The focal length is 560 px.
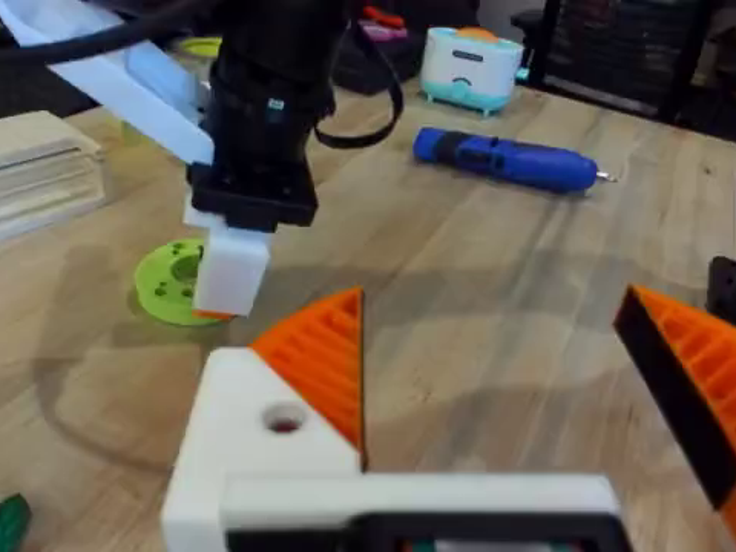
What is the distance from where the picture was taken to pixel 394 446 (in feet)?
1.102

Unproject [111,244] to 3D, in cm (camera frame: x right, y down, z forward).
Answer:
(-21.4, -2.6, 46.2)

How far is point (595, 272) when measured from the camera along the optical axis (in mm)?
513

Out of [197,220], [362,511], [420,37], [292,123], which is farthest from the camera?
[420,37]

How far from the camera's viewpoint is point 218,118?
27.6 centimetres

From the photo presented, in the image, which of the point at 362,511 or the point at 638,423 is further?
the point at 638,423

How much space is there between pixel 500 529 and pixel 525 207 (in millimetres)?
532

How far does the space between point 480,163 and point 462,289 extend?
21.7 centimetres

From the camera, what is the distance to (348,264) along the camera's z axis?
0.479 m

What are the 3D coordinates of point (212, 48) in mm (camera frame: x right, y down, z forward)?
(-200, -292, 716)

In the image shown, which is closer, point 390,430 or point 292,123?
point 292,123

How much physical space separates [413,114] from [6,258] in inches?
20.89

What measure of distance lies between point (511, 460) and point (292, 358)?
22.8 centimetres

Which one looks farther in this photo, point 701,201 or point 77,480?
point 701,201

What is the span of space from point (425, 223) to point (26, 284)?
0.345 metres

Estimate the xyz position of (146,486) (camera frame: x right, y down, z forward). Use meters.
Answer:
(-0.119, 0.113, 0.297)

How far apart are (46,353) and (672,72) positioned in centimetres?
169.8

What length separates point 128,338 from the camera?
14.98 inches

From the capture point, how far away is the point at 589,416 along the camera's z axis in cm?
37.3

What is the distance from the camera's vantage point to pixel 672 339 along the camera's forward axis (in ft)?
0.537

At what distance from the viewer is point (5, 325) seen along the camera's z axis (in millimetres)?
376

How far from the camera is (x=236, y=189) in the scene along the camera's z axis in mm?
282

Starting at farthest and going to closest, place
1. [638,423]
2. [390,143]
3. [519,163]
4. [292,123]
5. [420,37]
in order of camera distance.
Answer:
[420,37] > [390,143] > [519,163] > [638,423] > [292,123]
